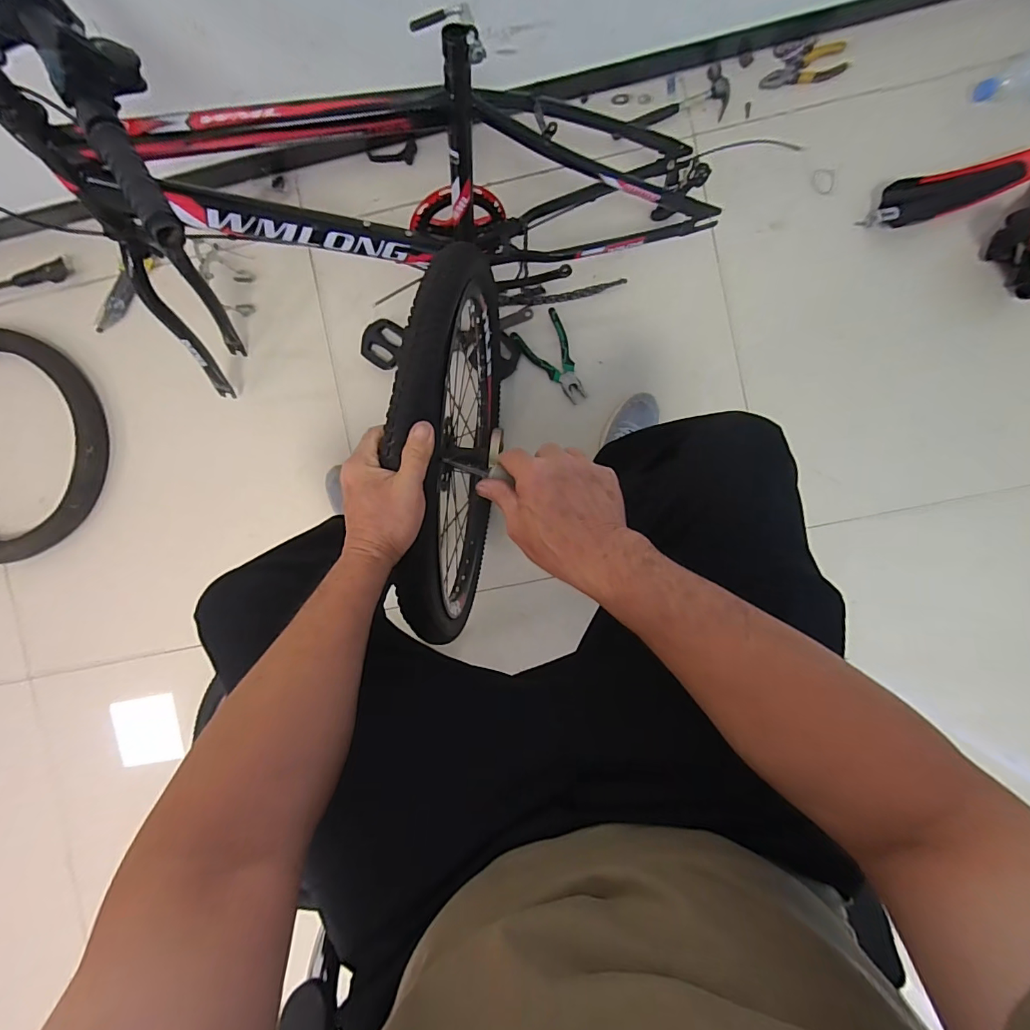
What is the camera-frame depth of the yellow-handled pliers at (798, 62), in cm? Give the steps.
Edges: (760, 80), (848, 67)
Real size across the view ~ 16.3 cm
Size in pixels = sqrt((848 - 760)**2 + (80 - 67)**2) = 89 px
Focal length ~ 460 px
Distance = focal length * real size / size in pixels = 460 * 16.3 / 89 = 84.2 cm
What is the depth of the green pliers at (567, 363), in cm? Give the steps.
Edges: (552, 306), (573, 404)
Real size across the view ~ 19.7 cm
Size in pixels = sqrt((573 - 552)**2 + (404 - 306)**2) = 100 px
Distance = focal length * real size / size in pixels = 460 * 19.7 / 100 = 90.6 cm
